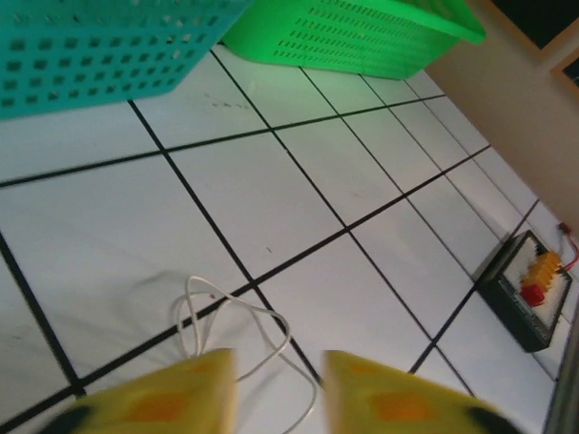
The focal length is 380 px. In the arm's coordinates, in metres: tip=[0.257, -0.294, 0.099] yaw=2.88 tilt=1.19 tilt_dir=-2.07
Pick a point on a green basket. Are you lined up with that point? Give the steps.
Green basket: at (384, 38)
Spot straight below the gripper: (168, 429)
Error right in the picture ≈ 0.133 m
Error up in the picture ≈ 0.346 m
Picture right, in the arm's axes = (cos(yaw), sin(yaw)) = (cos(2.88), sin(2.88)) = (-0.966, 0.259)
Picture up, in the arm's axes = (-sin(yaw), cos(yaw)) = (-0.259, -0.966)
Move = error right · picture right + error up · picture up = 0.133 · (-0.966, 0.259) + 0.346 · (-0.259, -0.966) = (-0.218, -0.300) m
New position = tip + move = (0.257, -0.294) + (-0.218, -0.300) = (0.039, -0.594) m
Distance to move = √((-0.218)² + (-0.300)²) = 0.371 m
Lined up (within 0.02 m)? 0.371 ≥ 0.02, so no
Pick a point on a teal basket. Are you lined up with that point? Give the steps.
Teal basket: at (43, 54)
Spot straight below the gripper: (168, 429)
Error right in the picture ≈ -0.094 m
Error up in the picture ≈ 0.126 m
Picture right, in the arm's axes = (cos(yaw), sin(yaw)) = (cos(2.88), sin(2.88)) = (-0.966, 0.259)
Picture up, in the arm's axes = (-sin(yaw), cos(yaw)) = (-0.259, -0.966)
Move = error right · picture right + error up · picture up = -0.094 · (-0.966, 0.259) + 0.126 · (-0.259, -0.966) = (0.058, -0.146) m
New position = tip + move = (0.257, -0.294) + (0.058, -0.146) = (0.315, -0.440) m
Distance to move = √(0.058² + (-0.146)²) = 0.157 m
Lined up (within 0.02 m)? 0.157 ≥ 0.02, so no
